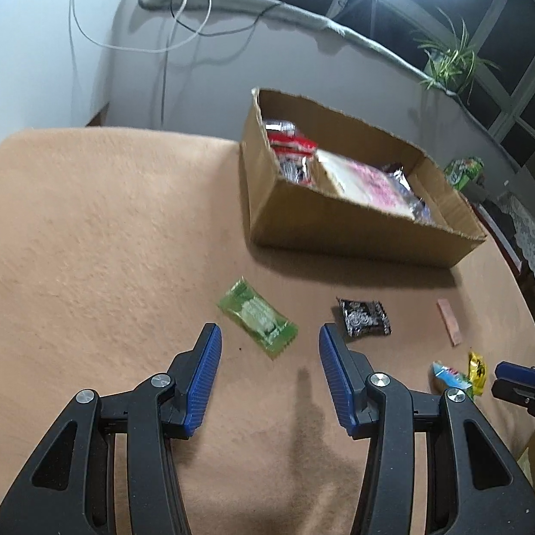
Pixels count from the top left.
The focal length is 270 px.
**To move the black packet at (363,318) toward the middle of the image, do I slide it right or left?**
Left

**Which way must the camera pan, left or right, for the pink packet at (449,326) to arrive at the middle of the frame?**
Right

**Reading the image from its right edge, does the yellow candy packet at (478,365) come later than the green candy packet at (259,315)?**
No

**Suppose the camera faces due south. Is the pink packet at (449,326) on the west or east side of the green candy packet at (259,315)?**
West

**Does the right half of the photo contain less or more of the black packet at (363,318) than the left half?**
More

